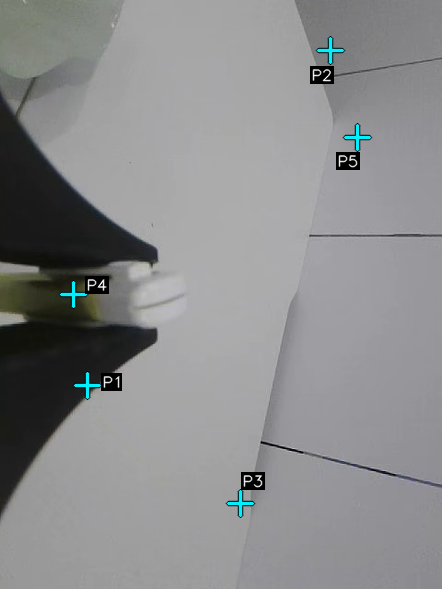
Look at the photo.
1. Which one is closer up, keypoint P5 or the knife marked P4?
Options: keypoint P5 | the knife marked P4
the knife marked P4
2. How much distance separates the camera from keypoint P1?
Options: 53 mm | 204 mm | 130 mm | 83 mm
83 mm
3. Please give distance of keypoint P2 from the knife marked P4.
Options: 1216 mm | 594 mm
1216 mm
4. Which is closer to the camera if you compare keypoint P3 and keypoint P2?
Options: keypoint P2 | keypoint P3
keypoint P3
